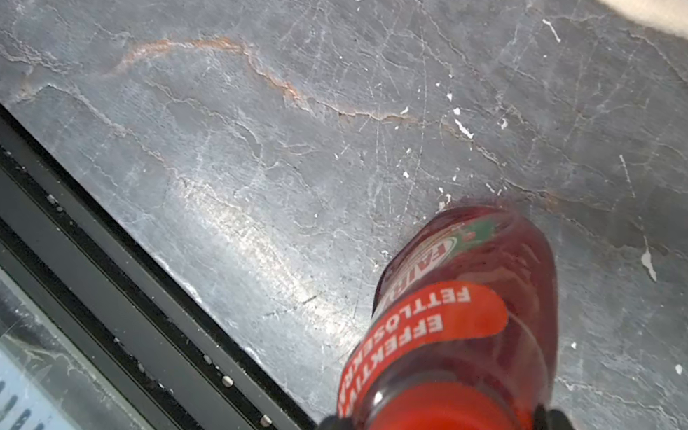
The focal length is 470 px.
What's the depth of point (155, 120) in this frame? 30.6 centimetres
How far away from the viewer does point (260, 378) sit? 29.7 centimetres
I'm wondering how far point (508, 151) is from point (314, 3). 14.1 centimetres
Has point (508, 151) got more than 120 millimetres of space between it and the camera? yep
